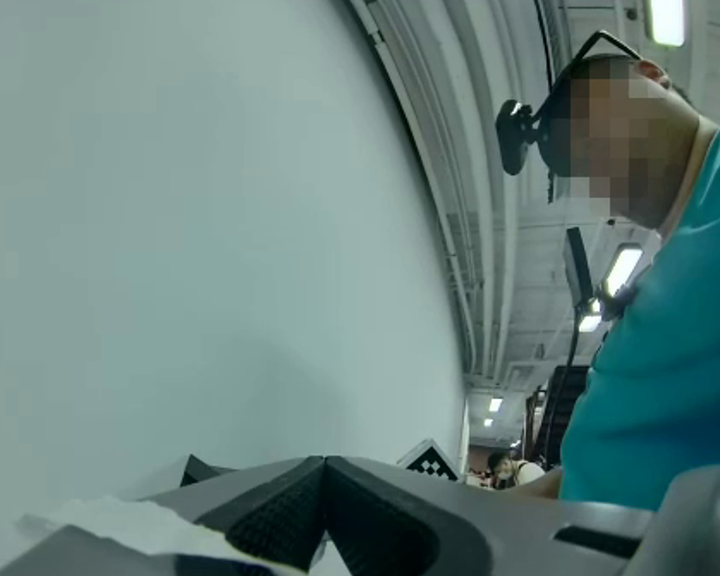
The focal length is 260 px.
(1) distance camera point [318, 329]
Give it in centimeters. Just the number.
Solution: 46.7
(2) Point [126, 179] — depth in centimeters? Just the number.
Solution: 19.0
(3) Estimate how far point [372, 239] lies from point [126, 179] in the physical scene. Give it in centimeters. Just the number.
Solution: 61.2
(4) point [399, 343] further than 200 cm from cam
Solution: Nope.
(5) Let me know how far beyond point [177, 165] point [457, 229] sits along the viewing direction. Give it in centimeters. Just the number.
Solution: 153.5
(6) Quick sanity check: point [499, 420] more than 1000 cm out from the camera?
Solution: Nope.
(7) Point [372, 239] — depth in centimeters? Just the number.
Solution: 74.6
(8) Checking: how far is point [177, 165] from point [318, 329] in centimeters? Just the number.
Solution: 33.8
